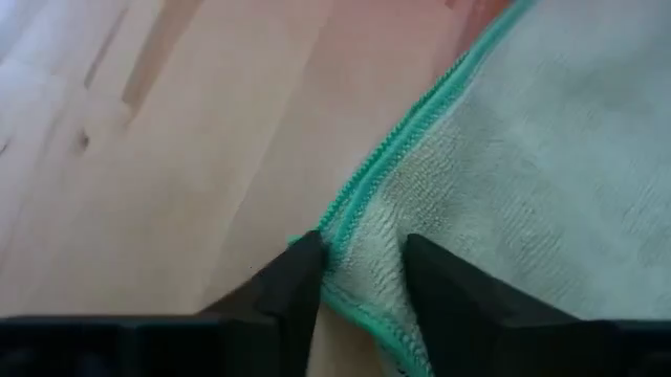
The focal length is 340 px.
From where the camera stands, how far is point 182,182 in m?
0.09

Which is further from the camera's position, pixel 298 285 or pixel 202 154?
pixel 202 154

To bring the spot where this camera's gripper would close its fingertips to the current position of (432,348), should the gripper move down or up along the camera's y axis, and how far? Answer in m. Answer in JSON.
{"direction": "down", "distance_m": 0.020}

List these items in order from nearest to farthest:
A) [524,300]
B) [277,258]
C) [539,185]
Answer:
[524,300]
[277,258]
[539,185]

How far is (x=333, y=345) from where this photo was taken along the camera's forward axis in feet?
0.30

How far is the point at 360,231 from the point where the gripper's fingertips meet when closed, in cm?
1.8

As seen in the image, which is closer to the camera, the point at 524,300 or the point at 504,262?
the point at 524,300

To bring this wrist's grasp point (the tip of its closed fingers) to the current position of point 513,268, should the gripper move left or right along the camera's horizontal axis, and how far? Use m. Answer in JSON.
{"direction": "right", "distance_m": 0.042}

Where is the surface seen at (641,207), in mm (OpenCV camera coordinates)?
(98, 5, 108)

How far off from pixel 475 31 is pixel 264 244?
0.10 meters

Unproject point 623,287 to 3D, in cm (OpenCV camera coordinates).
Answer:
(8.8, 3.0, 10.3)

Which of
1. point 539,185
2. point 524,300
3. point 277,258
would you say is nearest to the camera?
point 524,300

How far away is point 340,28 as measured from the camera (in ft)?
0.34

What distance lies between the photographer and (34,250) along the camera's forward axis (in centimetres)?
7.9

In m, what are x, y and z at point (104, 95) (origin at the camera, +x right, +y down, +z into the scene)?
(-0.064, -0.026, 0.091)

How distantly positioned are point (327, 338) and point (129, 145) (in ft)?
0.24

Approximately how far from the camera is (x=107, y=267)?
8.1 centimetres

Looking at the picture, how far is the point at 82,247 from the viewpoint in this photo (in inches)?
3.17

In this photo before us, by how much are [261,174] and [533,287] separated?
0.09m

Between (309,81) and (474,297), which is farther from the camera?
(309,81)

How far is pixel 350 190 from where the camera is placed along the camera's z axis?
0.10m

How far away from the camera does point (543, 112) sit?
0.11m

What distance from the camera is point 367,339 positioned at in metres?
0.09

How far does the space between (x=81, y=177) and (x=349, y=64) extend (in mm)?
78

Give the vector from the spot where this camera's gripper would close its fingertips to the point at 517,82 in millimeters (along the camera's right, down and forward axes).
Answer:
(49, -55, 1)

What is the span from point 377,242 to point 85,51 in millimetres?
96

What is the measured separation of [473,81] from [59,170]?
0.12 metres
